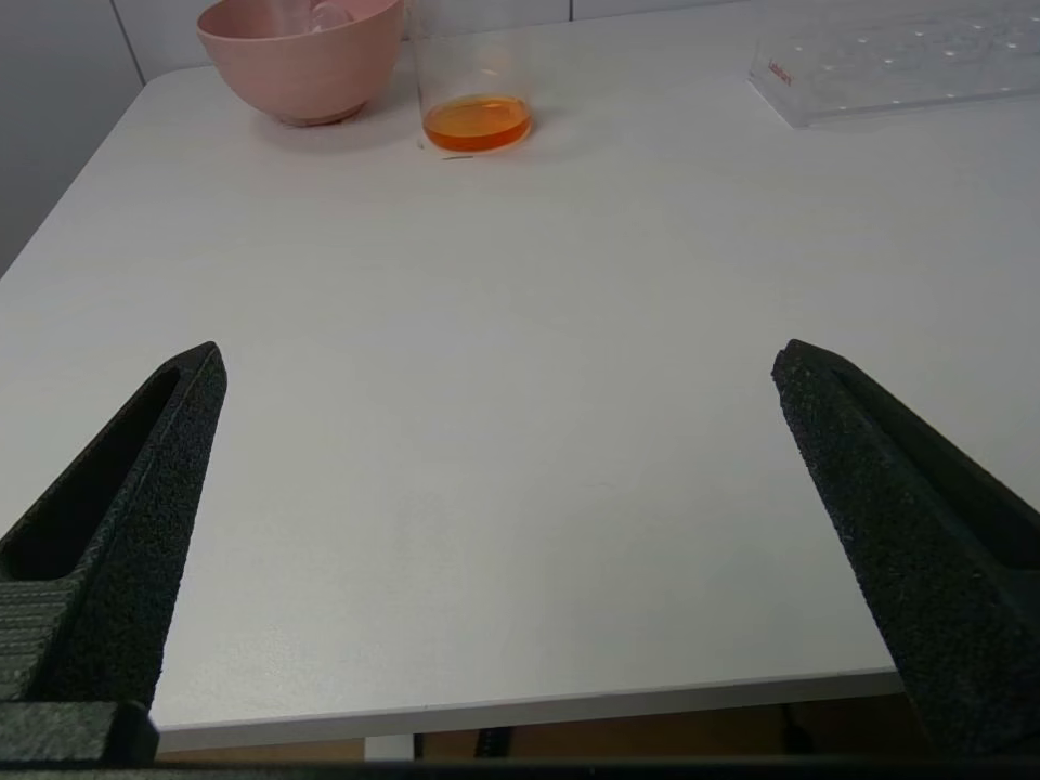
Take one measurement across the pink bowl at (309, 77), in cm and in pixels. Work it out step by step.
True size ≈ 12.2 cm
Edges: (215, 62), (394, 62)
Apparent size = 394 - 215 = 179 px
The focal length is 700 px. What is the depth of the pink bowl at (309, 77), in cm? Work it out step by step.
Depth = focal length · true size / apparent size = 700 · 12.2 / 179 = 47.7 cm
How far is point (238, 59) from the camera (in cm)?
46.0
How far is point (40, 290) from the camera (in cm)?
39.7
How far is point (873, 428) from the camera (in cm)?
9.4
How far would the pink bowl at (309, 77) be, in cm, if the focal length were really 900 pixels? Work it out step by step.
Depth = focal length · true size / apparent size = 900 · 12.2 / 179 = 61.3 cm
